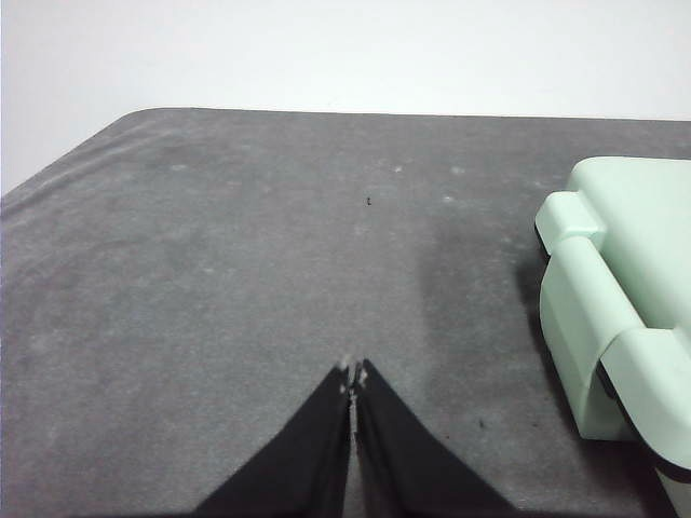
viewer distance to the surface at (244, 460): 233 mm
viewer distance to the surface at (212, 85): 683 mm
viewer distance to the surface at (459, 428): 247 mm
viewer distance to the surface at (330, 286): 348 mm
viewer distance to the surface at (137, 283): 353 mm
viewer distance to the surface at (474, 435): 244 mm
